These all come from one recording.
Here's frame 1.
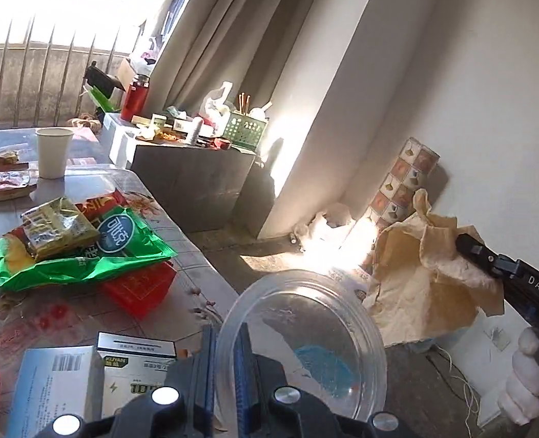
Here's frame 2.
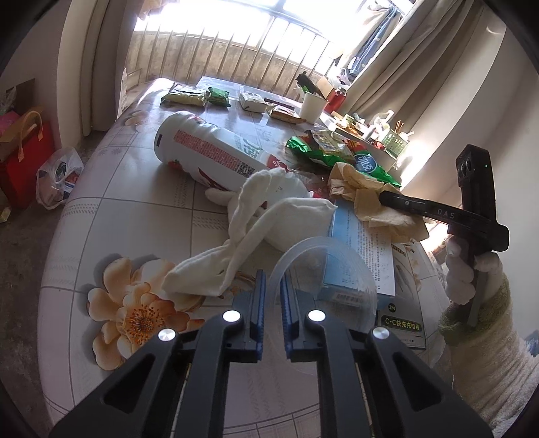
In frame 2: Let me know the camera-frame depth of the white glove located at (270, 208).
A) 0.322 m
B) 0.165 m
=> B)
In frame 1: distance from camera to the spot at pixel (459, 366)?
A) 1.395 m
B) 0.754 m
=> A)
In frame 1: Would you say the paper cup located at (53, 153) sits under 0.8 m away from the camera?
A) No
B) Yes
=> B)
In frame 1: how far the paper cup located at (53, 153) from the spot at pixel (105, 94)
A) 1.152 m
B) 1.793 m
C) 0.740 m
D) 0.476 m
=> A)
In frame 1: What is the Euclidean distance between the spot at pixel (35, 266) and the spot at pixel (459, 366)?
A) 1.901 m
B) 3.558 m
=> A)
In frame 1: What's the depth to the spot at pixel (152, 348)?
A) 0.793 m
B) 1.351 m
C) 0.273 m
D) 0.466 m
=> C)
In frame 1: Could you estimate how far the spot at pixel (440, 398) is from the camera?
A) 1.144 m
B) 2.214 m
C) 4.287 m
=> A)
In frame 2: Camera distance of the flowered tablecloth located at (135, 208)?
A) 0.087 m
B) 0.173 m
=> B)
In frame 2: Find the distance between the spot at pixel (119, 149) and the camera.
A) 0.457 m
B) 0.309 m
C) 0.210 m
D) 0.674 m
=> C)
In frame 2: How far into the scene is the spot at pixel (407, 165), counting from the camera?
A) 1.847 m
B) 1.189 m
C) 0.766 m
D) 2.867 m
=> B)
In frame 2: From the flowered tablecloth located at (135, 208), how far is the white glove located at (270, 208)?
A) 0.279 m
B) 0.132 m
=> B)
